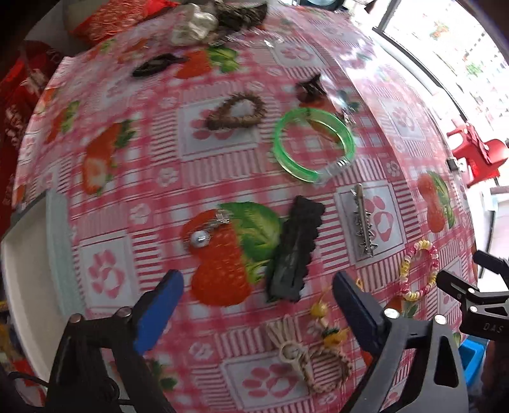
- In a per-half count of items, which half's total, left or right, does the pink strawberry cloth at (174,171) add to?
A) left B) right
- A
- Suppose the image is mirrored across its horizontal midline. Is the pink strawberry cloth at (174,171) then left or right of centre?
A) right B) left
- B
